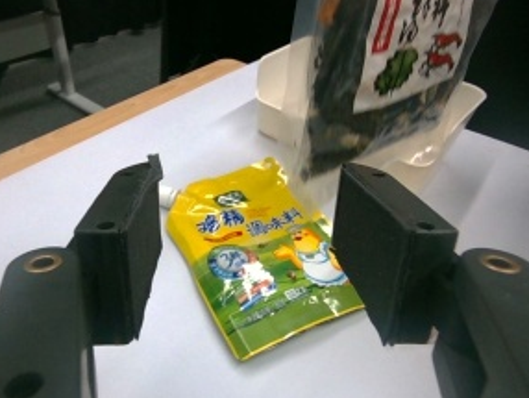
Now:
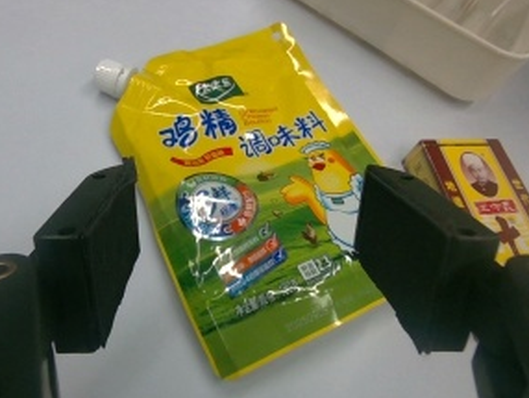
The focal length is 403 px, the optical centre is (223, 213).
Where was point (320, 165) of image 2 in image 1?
[299, 238]
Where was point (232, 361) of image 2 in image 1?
[246, 348]
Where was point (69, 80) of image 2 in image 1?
hidden
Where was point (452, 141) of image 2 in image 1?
hidden
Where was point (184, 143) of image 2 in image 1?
[211, 230]
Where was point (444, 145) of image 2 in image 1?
hidden
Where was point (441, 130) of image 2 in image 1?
hidden
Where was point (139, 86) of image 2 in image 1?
[182, 199]
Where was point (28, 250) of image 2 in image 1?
hidden
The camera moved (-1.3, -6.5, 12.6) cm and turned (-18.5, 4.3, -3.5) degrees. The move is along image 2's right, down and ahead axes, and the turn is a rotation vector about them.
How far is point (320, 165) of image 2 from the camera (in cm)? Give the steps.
Match in image 1: (299, 238)
Lens distortion: small
With the camera's turn undone = (299, 238) rotated by (18.5, -4.3, 3.5) degrees = (272, 110)
Disparity in y = 110 − 165 = -55 px
Pixels from centre = 110 − 213 = -103 px
Depth = (focal length × move down − pixels from centre × move ahead) ÷ disparity = (403 × (-6.5) − (-103) × 12.6) ÷ (-55) = (-2619.5 − (-1297.8)) ÷ (-55) = -1321.7 ÷ (-55) = 24.0 cm
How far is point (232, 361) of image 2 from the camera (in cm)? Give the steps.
Match in image 1: (246, 348)
Lens distortion: small
With the camera's turn undone = (246, 348) rotated by (18.5, -4.3, 3.5) degrees = (211, 213)
Disparity in y = 213 − 361 = -148 px
Pixels from centre = 213 − 213 = 0 px
Depth = (focal length × move down − pixels from centre × move ahead) ÷ disparity = (403 × (-6.5) − 0 × 12.6) ÷ (-148) = (-2619.5 − 0) ÷ (-148) = -2619.5 ÷ (-148) = 17.7 cm
